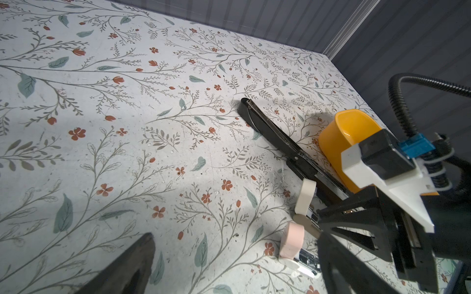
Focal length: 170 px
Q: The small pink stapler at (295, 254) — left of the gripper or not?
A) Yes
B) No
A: B
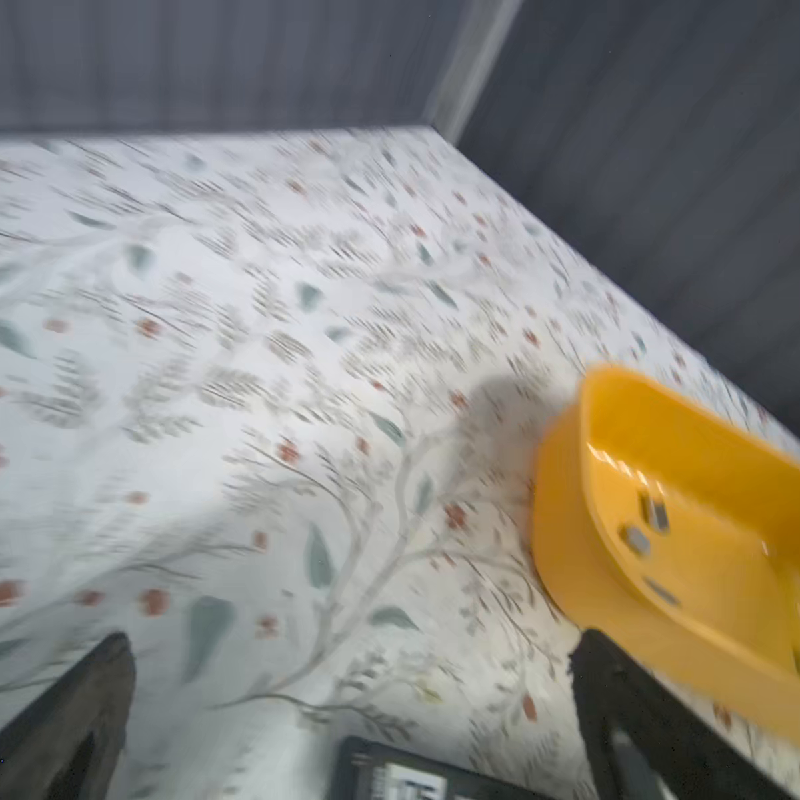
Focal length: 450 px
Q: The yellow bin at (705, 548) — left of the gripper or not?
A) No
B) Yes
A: A
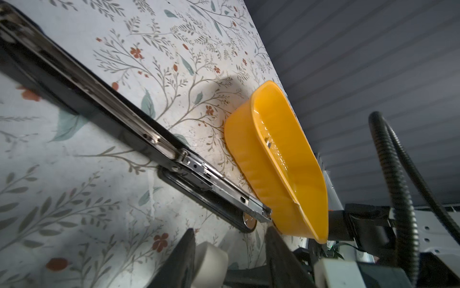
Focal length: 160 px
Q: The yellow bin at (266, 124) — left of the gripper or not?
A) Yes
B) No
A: B
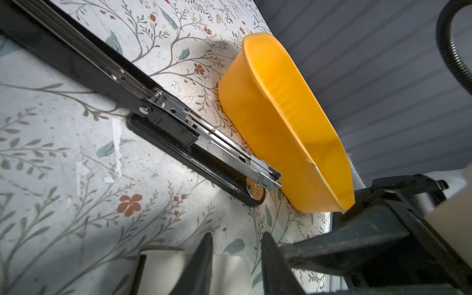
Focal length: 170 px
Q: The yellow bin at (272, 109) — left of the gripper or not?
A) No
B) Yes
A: A
